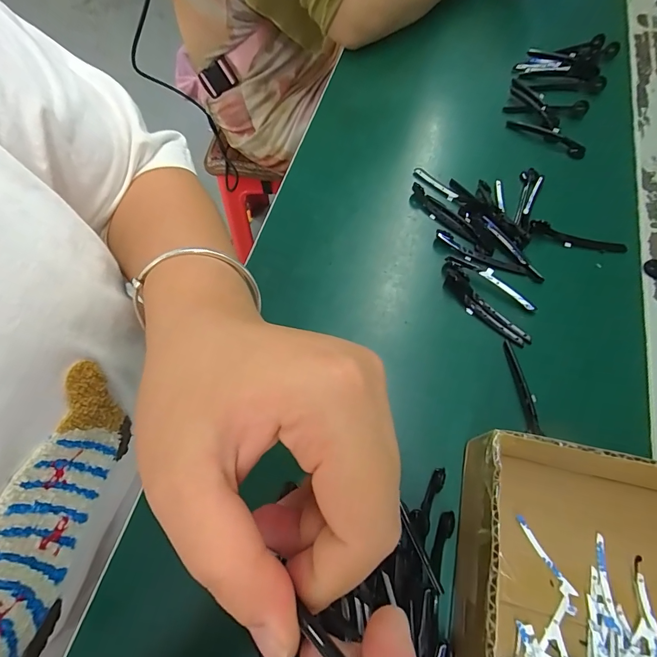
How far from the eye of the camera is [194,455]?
0.103 m

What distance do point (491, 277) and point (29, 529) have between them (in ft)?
1.007

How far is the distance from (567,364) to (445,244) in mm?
152

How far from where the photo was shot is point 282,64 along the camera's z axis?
1.967 feet

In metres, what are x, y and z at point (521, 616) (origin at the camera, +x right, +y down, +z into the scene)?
(0.102, 0.152, 0.196)

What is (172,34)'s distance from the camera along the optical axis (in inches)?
58.67

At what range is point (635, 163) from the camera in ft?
1.080

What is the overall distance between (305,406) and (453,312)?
0.211m

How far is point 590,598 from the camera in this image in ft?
0.639

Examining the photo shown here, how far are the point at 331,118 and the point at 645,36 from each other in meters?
0.350

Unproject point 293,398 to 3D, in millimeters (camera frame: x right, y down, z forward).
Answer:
(-9, 18, 97)

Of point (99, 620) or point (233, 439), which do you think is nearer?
point (233, 439)

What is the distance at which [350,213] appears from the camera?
32.3 centimetres

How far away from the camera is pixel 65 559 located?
189 mm

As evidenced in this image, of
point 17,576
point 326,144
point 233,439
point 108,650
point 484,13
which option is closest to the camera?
point 233,439

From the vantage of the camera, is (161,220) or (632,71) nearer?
(161,220)

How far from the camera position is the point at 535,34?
46.6 centimetres

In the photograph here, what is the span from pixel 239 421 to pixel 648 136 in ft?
1.472

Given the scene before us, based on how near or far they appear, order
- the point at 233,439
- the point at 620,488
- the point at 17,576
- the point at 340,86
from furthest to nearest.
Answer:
the point at 340,86
the point at 620,488
the point at 17,576
the point at 233,439

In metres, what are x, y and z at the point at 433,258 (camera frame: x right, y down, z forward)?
(0.086, -0.057, 0.303)

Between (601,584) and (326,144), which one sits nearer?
(601,584)

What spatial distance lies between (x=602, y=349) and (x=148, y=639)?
36.7 centimetres

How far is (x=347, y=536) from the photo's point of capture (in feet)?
0.308
